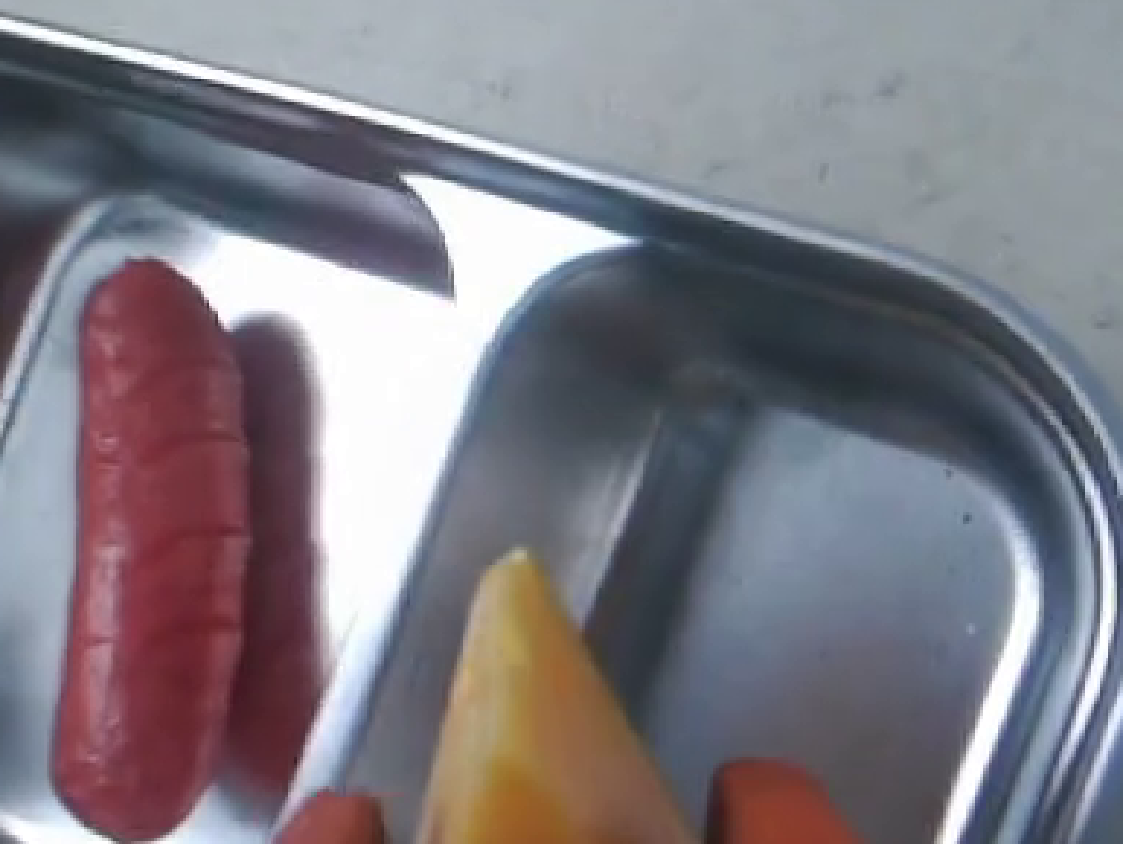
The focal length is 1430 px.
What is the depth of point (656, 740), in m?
0.22
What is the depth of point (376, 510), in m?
0.24
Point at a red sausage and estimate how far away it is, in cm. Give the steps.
Position in the image: (164, 528)
Endpoints: (138, 841), (176, 274)
Size in the image = sqrt((176 - 138)^2 + (841 - 274)^2) = 568 px
Real size: about 9.5 cm
Distance = focal length * real size / size in the image = 1430 * 9.5 / 568 = 23.9 cm
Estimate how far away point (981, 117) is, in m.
0.21
